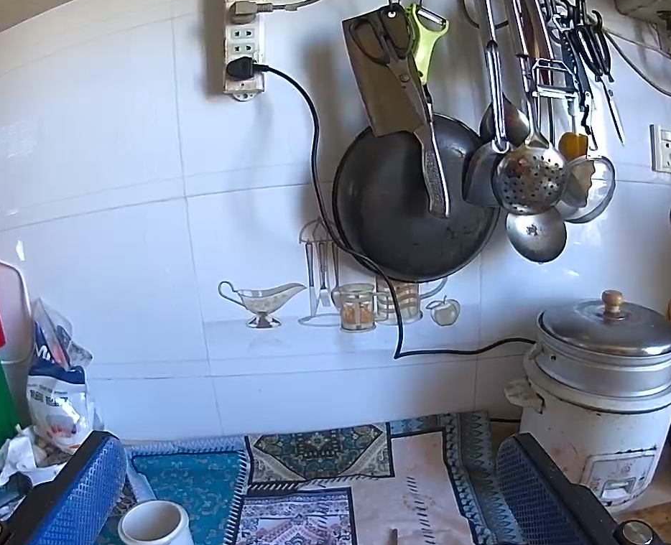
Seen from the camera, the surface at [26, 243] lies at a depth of 64.4 centimeters.
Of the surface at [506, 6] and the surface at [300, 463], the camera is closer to the surface at [506, 6].
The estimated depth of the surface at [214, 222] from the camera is 64.8 centimeters.
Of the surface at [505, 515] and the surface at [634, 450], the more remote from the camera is the surface at [505, 515].
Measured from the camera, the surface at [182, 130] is 61.7 centimeters away.
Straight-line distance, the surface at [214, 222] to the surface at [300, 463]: 42.7 centimeters.
